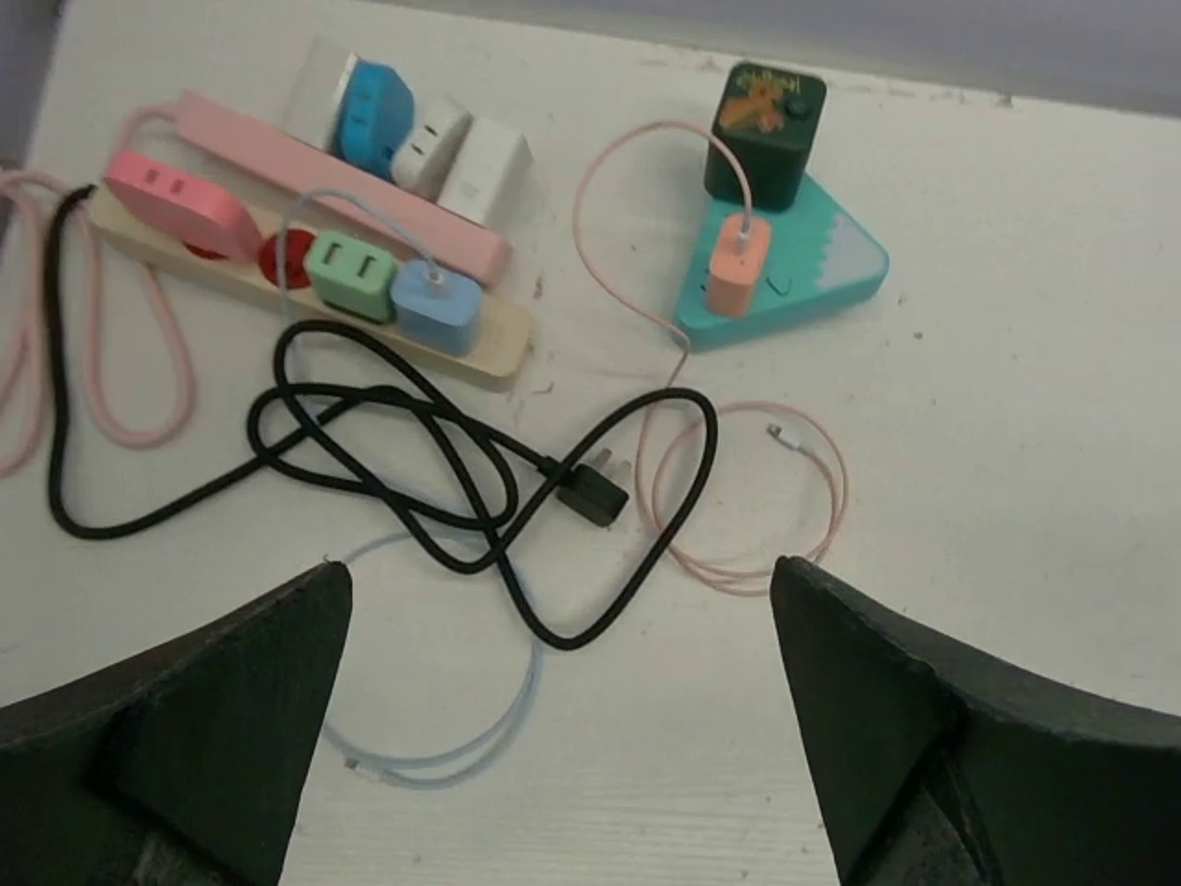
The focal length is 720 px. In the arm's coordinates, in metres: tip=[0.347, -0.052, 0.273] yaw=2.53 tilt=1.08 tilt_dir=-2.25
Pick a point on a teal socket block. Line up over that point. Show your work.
Teal socket block: pixel (351, 272)
Going straight down, the gripper lands at: (523, 602)
Error right in the image ≈ -0.091 m
Error up in the image ≈ 0.157 m
Image right, in the arm's axes = (cos(yaw), sin(yaw)) = (cos(2.53), sin(2.53)) = (-0.819, 0.574)
Image up, in the arm's axes = (-sin(yaw), cos(yaw)) = (-0.574, -0.819)
Move = error right · image right + error up · image up = -0.091 · (-0.819, 0.574) + 0.157 · (-0.574, -0.819) = (-0.016, -0.181) m
New position = tip + move = (0.347, -0.052) + (-0.016, -0.181) = (0.331, -0.233) m
Length of the move = √((-0.016)² + (-0.181)²) = 0.182 m
Lined up already (within 0.02 m)? 0.182 ≥ 0.02, so no
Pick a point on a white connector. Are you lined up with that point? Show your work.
White connector: pixel (493, 157)
Going straight down, the gripper lands at: (523, 602)
Error right in the image ≈ -0.024 m
Error up in the image ≈ 0.240 m
Image right, in the arm's axes = (cos(yaw), sin(yaw)) = (cos(2.53), sin(2.53)) = (-0.819, 0.574)
Image up, in the arm's axes = (-sin(yaw), cos(yaw)) = (-0.574, -0.819)
Move = error right · image right + error up · image up = -0.024 · (-0.819, 0.574) + 0.240 · (-0.574, -0.819) = (-0.118, -0.210) m
New position = tip + move = (0.347, -0.052) + (-0.118, -0.210) = (0.229, -0.262) m
Length of the move = √((-0.118)² + (-0.210)²) = 0.241 m
Lined up (within 0.02 m)? 0.241 ≥ 0.02, so no
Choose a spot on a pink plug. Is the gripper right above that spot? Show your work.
Pink plug: pixel (187, 207)
Going straight down, the gripper lands at: (523, 602)
Error right in the image ≈ -0.166 m
Error up in the image ≈ 0.179 m
Image right, in the arm's axes = (cos(yaw), sin(yaw)) = (cos(2.53), sin(2.53)) = (-0.819, 0.574)
Image up, in the arm's axes = (-sin(yaw), cos(yaw)) = (-0.574, -0.819)
Move = error right · image right + error up · image up = -0.166 · (-0.819, 0.574) + 0.179 · (-0.574, -0.819) = (0.033, -0.242) m
New position = tip + move = (0.347, -0.052) + (0.033, -0.242) = (0.380, -0.294) m
Length of the move = √(0.033² + (-0.242)²) = 0.244 m
Lined up (within 0.02 m)? 0.244 ≥ 0.02, so no
